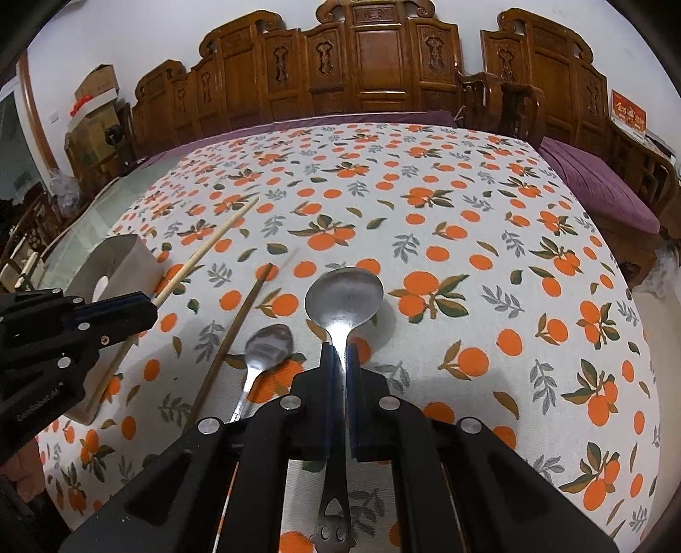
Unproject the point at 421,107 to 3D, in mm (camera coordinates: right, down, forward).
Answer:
(347, -755, 875)

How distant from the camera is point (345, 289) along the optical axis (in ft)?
0.49

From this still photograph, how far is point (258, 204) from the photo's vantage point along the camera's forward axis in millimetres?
307

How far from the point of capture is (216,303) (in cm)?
21.0

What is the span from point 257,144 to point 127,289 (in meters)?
0.43

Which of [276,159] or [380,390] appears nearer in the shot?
[380,390]

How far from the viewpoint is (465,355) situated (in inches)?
6.02

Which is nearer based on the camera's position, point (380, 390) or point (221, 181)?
point (380, 390)

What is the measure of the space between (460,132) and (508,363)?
0.48m

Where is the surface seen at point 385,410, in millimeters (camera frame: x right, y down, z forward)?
(15, 39, 76)

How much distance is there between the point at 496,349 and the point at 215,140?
1.40 metres

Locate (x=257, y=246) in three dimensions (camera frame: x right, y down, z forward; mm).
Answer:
(-82, -41, 252)

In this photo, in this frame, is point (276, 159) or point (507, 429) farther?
point (276, 159)

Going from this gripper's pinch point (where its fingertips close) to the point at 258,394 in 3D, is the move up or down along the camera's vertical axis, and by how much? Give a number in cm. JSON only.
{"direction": "down", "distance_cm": 3.3}

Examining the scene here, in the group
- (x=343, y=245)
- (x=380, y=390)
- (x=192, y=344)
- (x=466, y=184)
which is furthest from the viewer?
(x=466, y=184)

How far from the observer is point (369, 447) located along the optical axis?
0.07 meters

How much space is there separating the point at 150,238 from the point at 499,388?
17.15 inches

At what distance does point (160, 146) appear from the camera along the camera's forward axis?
4.225 feet

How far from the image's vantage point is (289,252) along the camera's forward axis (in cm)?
23.7

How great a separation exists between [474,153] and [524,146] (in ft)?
0.57

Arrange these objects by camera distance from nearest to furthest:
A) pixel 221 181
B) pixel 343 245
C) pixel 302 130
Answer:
pixel 343 245 → pixel 221 181 → pixel 302 130

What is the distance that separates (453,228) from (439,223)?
15 millimetres

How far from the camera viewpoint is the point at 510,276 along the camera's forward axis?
0.612ft

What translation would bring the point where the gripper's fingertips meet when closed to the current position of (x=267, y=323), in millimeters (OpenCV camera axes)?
(-55, -9, 61)

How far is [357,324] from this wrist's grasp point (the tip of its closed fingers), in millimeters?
20

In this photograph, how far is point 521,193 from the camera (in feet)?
0.86

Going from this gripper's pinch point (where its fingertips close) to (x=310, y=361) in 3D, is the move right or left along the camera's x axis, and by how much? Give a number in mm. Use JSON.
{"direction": "left", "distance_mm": 20}
